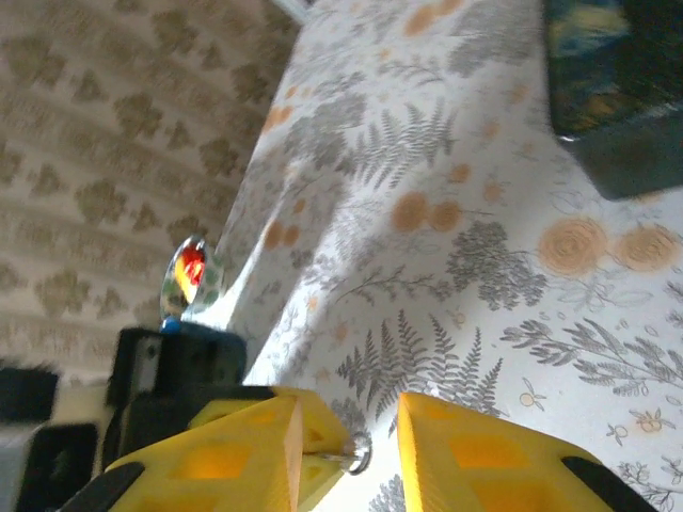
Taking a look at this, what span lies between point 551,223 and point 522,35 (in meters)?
0.182

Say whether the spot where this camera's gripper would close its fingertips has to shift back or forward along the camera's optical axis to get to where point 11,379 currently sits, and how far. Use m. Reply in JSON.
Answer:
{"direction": "forward", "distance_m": 0.026}

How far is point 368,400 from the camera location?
0.351 m

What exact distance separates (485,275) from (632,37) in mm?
168

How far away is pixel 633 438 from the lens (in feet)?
0.723

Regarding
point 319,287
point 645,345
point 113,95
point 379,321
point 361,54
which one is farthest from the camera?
point 113,95

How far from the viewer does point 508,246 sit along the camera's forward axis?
0.306 meters

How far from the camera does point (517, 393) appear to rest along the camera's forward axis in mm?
269

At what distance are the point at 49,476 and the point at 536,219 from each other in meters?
0.300

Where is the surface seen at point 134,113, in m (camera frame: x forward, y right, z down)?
(0.618, -0.314, -0.213)

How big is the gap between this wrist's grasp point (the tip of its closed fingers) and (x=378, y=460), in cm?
26.4

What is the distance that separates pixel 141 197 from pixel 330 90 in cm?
33.5

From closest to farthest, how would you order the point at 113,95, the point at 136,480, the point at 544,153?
the point at 136,480, the point at 544,153, the point at 113,95

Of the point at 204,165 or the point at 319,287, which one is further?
the point at 204,165

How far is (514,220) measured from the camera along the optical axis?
0.309 meters

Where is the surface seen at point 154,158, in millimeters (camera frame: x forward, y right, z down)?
(645, -297, -152)

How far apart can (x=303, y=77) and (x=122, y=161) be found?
299mm

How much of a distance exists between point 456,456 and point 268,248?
1.592 ft

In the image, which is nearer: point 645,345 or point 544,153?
point 645,345

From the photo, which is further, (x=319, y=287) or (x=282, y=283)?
(x=282, y=283)

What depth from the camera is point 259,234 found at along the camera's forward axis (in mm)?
565

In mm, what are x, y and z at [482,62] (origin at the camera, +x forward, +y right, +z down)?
(380, 127, -178)

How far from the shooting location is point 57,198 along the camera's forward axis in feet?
1.877

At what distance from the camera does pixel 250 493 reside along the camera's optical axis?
0.057 meters

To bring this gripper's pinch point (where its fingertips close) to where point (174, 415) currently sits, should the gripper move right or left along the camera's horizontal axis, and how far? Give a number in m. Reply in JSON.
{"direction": "left", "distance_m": 0.068}

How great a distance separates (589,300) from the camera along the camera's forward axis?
0.257 m

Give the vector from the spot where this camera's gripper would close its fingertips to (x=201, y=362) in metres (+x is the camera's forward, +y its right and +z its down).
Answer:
(0.113, -0.073, 0.017)
